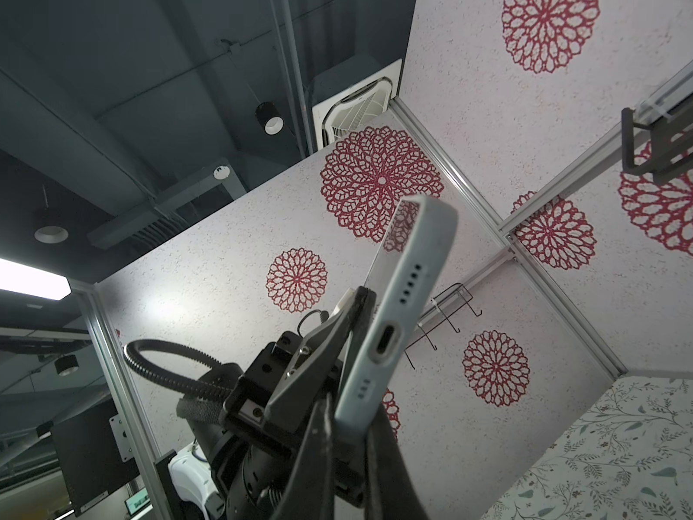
The pale blue-grey phone case at (406, 288) lies at a distance from point (560, 196) of about 0.73 metres.
As far as I can tell, point (26, 71) is 1.77 metres from the camera.
In the real scene, point (26, 71) and point (575, 313) are separated by 3.00 metres, point to point.
The estimated depth of the pale blue-grey phone case at (406, 288) from the camera is 0.08 metres.
Measured from the camera, point (575, 313) is 0.75 metres away.
From the viewpoint of this photo, point (92, 27) is 1.97 metres away.
Point (555, 83) sits 0.52 metres from the camera.
The distance from the camera to point (87, 86) is 2.18 metres.
